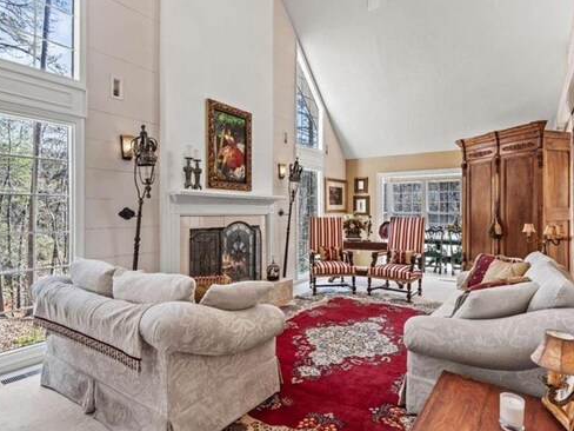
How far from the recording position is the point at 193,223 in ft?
14.4

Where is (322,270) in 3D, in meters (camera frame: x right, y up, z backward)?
(0.55, -0.84, -5.66)

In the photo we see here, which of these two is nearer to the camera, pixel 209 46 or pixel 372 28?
pixel 209 46

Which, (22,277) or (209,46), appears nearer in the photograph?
(22,277)

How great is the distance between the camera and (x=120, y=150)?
3.81 meters

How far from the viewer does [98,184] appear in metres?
3.62

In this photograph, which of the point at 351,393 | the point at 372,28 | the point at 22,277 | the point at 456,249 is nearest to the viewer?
the point at 351,393

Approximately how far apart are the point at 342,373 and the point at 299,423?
76 cm

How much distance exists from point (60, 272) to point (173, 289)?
2.05m

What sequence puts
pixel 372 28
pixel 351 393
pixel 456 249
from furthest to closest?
1. pixel 456 249
2. pixel 372 28
3. pixel 351 393

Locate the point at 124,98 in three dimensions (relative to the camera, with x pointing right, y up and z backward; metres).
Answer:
(-1.70, 1.22, -3.86)

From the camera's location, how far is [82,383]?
96.2 inches

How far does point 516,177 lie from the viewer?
4669mm

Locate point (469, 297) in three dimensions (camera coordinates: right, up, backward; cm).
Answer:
(111, -49, -221)

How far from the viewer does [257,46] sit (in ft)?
17.5

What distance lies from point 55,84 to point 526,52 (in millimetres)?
5865

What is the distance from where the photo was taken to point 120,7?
380cm

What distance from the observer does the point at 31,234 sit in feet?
10.8

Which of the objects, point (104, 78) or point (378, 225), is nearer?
point (104, 78)

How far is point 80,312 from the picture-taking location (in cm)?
219

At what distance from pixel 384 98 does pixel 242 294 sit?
5.44 m

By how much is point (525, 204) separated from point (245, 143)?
3.71 meters

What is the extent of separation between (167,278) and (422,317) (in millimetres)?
1579
